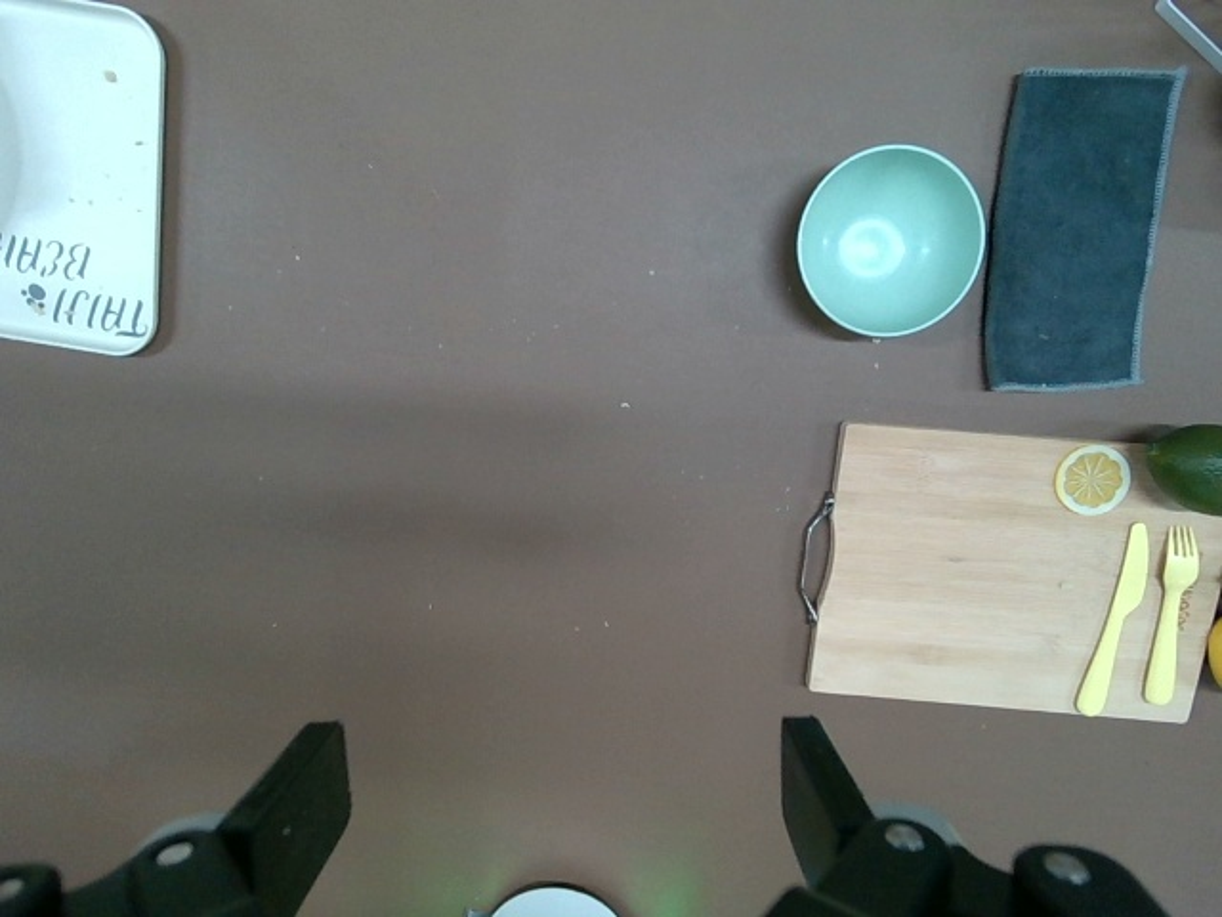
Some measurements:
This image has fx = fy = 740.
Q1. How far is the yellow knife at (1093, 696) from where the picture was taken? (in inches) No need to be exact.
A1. ~25 in.

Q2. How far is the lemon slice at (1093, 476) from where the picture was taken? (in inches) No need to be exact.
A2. ~23 in.

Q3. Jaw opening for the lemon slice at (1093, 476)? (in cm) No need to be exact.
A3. ~6 cm.

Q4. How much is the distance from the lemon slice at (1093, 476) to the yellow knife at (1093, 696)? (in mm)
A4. ~193 mm.

